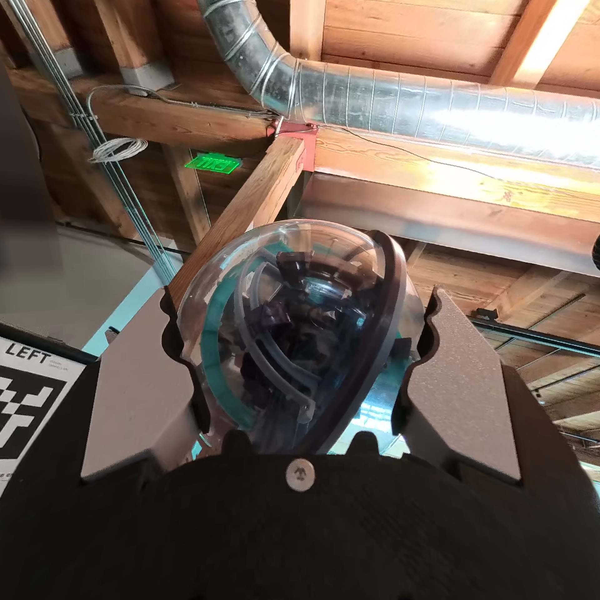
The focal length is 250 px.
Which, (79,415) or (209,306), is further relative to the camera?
(209,306)

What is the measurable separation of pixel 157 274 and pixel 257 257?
155.89 inches

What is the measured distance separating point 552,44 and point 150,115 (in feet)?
7.800

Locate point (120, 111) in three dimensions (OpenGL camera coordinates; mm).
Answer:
(-1314, 1378, -1840)

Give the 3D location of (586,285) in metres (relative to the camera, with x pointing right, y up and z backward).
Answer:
(2.956, 0.150, -2.596)

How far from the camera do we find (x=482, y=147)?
1311mm

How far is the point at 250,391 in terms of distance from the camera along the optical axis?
0.111 m

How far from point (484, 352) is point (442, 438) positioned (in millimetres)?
40

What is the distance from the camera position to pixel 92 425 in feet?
0.202

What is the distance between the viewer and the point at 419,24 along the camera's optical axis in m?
1.540

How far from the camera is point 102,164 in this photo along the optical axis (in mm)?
2175

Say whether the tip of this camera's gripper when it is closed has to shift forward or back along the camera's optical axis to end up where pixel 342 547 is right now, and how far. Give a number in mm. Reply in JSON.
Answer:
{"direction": "back", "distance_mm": 112}

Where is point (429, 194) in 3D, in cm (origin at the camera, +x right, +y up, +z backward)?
(88.9, 72.6, -172.8)

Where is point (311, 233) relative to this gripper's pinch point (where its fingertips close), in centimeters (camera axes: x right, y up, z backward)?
(0.6, 2.4, 0.7)

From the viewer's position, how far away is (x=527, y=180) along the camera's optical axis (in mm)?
1543

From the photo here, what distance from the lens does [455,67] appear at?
1.649 meters

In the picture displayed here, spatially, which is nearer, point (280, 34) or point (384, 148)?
point (384, 148)

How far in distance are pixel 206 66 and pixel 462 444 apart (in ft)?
9.149

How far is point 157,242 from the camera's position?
121.21 inches

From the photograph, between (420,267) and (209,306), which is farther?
(420,267)

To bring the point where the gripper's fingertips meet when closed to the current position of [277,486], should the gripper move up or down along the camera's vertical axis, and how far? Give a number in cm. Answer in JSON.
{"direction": "down", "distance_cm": 5.0}

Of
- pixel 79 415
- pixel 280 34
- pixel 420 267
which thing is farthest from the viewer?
pixel 420 267

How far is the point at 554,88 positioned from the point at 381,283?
2.551m

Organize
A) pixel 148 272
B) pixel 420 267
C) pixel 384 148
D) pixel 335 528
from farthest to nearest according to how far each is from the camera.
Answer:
1. pixel 148 272
2. pixel 420 267
3. pixel 384 148
4. pixel 335 528

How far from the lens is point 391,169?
5.512ft

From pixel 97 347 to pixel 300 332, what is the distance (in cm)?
359.7

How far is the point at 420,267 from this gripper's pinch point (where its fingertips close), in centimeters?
316.3
